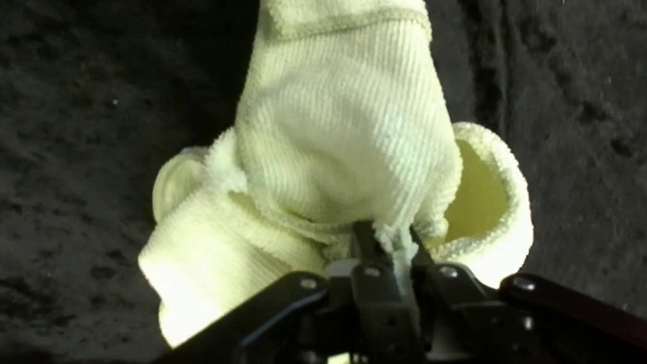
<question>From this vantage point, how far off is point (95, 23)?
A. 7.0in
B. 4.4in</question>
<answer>A</answer>
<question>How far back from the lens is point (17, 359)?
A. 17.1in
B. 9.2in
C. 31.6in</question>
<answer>B</answer>
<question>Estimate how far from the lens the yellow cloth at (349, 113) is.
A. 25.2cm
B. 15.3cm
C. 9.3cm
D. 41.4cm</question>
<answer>B</answer>
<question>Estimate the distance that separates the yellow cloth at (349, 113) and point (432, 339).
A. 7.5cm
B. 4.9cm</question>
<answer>A</answer>
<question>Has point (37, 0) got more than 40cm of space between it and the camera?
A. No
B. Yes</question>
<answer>A</answer>
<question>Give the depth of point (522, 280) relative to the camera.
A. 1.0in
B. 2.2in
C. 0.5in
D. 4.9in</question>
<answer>D</answer>
